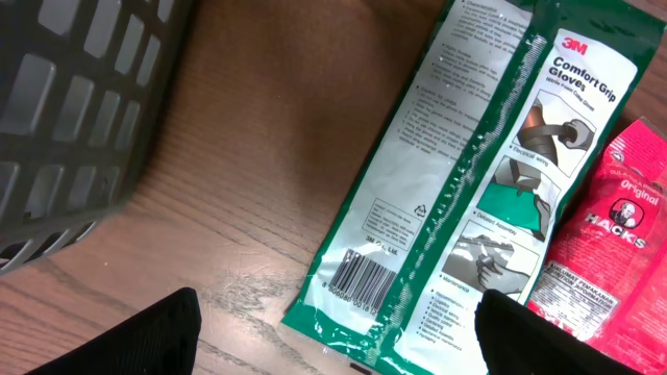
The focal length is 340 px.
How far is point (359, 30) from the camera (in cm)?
23.3
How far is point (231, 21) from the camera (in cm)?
23.0
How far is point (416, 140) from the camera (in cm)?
22.2
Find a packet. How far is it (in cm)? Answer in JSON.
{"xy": [487, 147], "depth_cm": 21.7}
